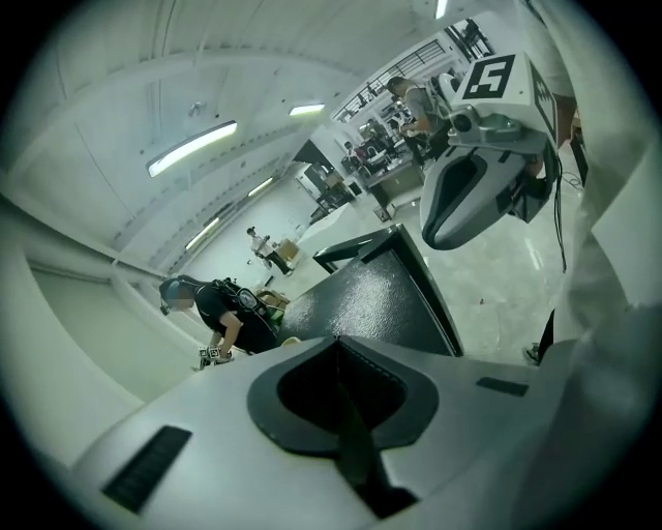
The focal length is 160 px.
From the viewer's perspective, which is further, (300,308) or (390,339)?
(300,308)

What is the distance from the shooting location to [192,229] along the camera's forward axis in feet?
9.470

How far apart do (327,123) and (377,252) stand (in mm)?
5085

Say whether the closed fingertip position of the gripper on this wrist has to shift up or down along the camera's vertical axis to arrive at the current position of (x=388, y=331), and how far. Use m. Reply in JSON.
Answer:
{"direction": "down", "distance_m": 0.039}

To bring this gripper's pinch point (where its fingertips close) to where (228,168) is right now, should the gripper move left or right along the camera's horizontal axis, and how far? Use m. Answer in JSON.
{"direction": "left", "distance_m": 2.190}

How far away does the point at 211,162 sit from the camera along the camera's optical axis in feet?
6.451

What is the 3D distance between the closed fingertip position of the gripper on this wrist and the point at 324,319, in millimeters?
212

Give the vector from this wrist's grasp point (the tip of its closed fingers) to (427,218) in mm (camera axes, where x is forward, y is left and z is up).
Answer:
(21, -80, 95)

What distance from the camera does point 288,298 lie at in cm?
329.0

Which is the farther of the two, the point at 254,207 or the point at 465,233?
the point at 254,207

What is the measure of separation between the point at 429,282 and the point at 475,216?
352mm

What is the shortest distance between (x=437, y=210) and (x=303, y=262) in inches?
168.58

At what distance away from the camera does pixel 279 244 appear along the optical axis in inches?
197.83

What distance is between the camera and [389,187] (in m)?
2.425

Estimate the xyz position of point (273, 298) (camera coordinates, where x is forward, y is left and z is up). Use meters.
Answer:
(2.712, 1.088, -0.647)

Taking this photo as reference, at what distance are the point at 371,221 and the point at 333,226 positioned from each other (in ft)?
2.813

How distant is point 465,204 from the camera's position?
3.93 inches

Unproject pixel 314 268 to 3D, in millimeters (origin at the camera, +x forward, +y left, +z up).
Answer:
(3396, 403, -120)

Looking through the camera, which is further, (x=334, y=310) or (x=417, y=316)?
(x=334, y=310)

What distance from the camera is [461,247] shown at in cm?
124.5

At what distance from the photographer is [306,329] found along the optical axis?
325mm

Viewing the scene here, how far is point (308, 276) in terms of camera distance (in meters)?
3.343

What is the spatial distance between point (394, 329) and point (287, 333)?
0.278 metres

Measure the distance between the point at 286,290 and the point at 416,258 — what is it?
369.8 centimetres

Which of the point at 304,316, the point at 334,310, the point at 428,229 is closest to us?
the point at 428,229

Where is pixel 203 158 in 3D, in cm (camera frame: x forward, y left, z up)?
(173.5, 200.9, 161.2)

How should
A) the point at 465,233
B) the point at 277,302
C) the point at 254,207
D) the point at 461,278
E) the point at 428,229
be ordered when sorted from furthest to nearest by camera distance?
the point at 254,207 → the point at 277,302 → the point at 461,278 → the point at 428,229 → the point at 465,233
